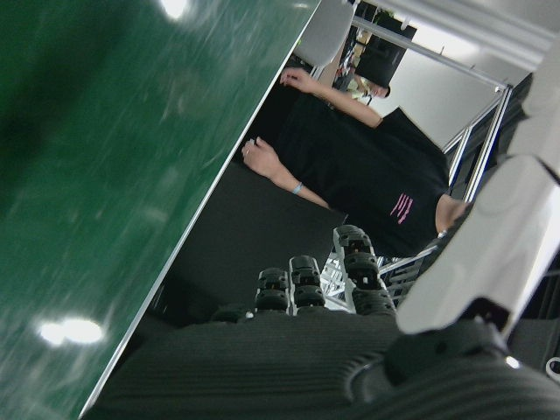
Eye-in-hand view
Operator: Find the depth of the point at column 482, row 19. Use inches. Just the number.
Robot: 24.2
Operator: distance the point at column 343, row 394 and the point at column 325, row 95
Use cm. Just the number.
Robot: 144.9
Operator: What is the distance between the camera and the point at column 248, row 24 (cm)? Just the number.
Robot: 27.1
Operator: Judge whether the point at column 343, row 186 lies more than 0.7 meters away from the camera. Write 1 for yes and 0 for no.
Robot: 1
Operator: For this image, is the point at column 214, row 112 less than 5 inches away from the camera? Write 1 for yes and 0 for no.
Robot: 0
